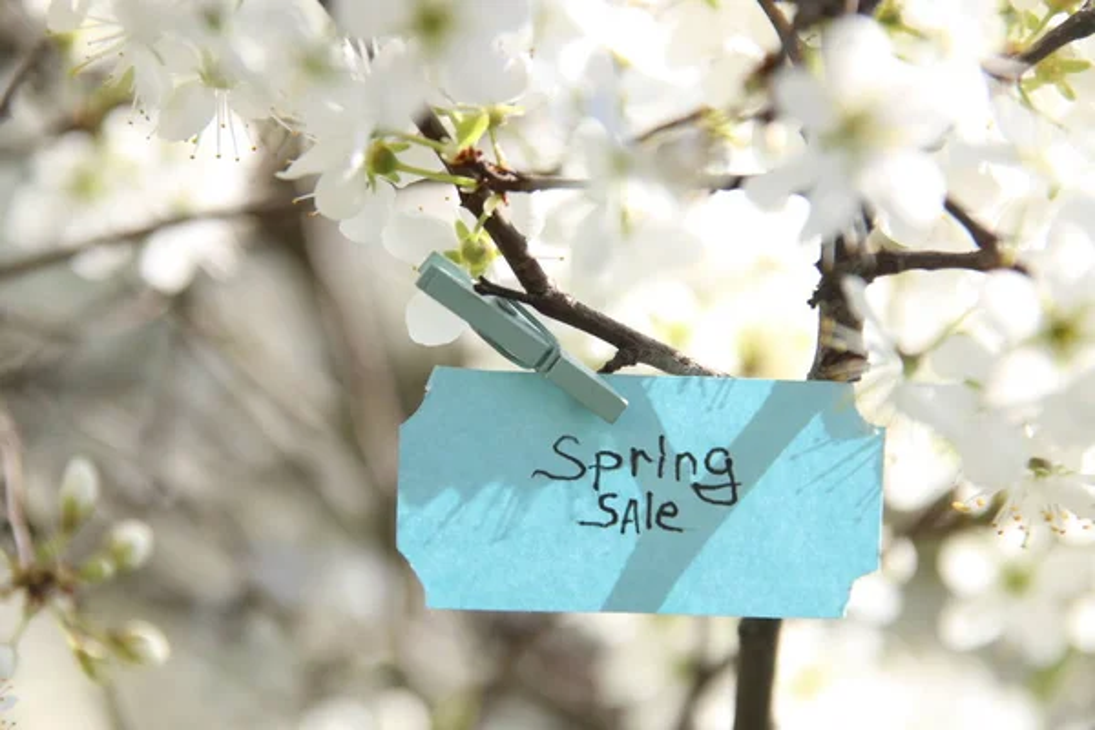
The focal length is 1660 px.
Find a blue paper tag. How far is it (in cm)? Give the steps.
Position in the image: (639, 495)
Endpoints: (402, 491), (880, 502)
Span in the image = sqrt((880 - 402)^2 + (502 - 491)^2) = 478 px
Physical span: about 7.0 cm
Distance = focal length * physical span / span in the image = 1660 * 7.0 / 478 = 24.3 cm
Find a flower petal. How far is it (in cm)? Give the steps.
Position in the image: (417, 238)
Endpoints: (382, 238), (455, 236)
Span in the image = sqrt((455 - 382)^2 + (238 - 236)^2) = 73 px
Physical span: about 1.1 cm
Distance = focal length * physical span / span in the image = 1660 * 1.1 / 73 = 25.0 cm
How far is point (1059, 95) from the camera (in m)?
0.245
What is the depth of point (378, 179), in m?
0.236
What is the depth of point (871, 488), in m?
0.244
